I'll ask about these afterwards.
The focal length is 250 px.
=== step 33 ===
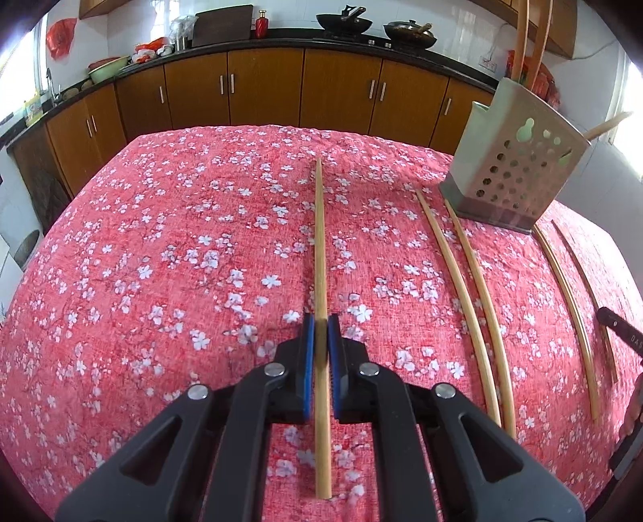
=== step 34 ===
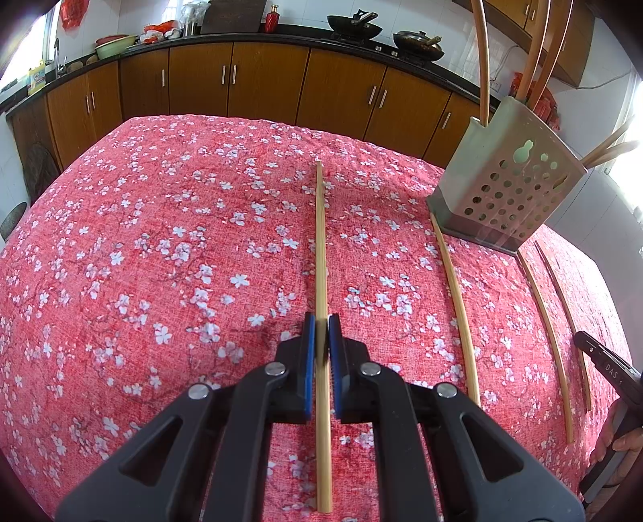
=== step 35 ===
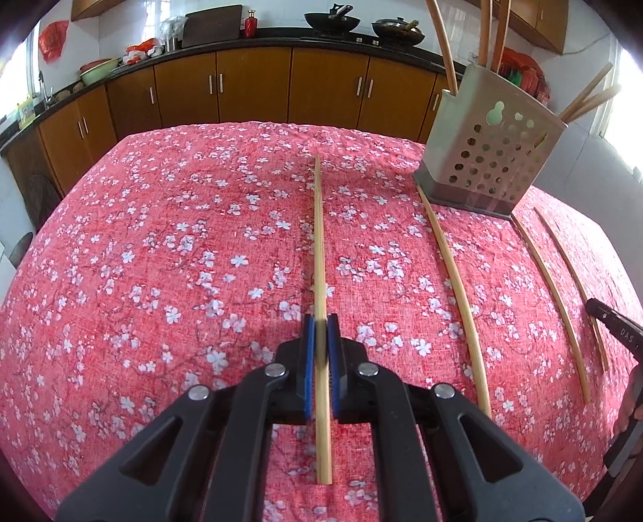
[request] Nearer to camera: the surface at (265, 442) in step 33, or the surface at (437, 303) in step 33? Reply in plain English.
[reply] The surface at (265, 442) in step 33 is nearer the lens.
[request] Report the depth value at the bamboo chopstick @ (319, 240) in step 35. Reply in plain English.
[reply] It's about 17 centimetres away.
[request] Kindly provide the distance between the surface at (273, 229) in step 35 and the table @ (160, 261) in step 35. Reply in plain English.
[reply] It comes to 9 centimetres.
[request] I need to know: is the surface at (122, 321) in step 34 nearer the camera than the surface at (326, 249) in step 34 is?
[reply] yes
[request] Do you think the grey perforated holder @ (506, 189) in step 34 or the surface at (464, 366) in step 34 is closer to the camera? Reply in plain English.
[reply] the surface at (464, 366) in step 34
